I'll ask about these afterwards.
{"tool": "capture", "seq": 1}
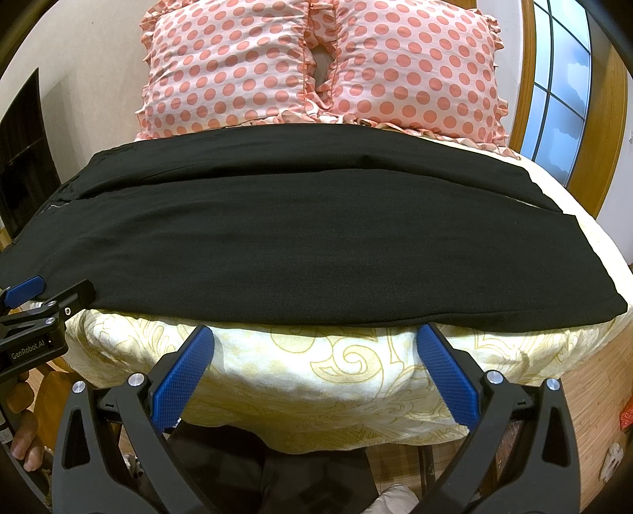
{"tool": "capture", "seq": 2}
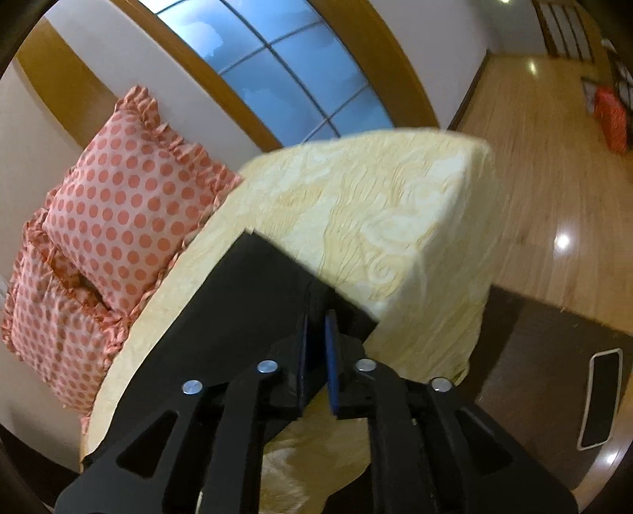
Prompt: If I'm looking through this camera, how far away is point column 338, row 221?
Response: 7 in.

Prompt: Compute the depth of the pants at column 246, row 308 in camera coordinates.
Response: 7 in.

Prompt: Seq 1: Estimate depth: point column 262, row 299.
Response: 5 in.

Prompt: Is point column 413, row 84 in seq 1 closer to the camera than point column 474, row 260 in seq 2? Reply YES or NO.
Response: NO.

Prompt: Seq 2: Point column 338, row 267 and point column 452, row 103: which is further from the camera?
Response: Point column 452, row 103.

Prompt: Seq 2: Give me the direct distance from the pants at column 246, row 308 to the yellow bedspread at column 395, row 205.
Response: 5 in.

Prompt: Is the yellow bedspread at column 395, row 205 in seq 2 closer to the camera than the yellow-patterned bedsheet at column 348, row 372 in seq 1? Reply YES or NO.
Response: NO.

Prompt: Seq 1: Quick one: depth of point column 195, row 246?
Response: 6 in.

